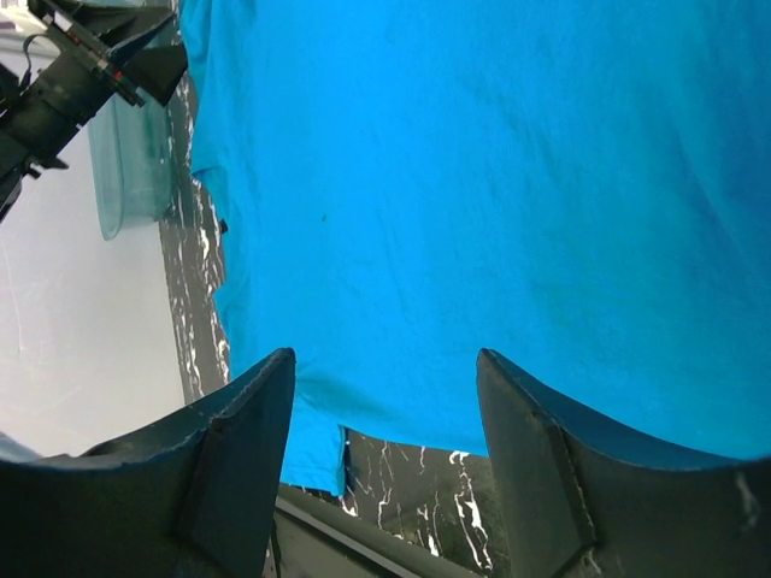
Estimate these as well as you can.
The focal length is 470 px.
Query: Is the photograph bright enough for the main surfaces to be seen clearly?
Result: Yes, the scene is lit well enough for the main surfaces to be seen clearly.
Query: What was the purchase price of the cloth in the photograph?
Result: The price of the cloth cannot be determined from the photograph.
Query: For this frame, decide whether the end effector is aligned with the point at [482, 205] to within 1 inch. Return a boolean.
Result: False
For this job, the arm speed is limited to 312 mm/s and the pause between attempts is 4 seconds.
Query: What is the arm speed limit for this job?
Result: 312 mm/s.
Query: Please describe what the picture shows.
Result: The picture shows a large blue cloth spread over a dark, marbled surface, with two dark gripper fingers at the lower edge, a clear container at the left, and part of a black mechanical device at the upper left.
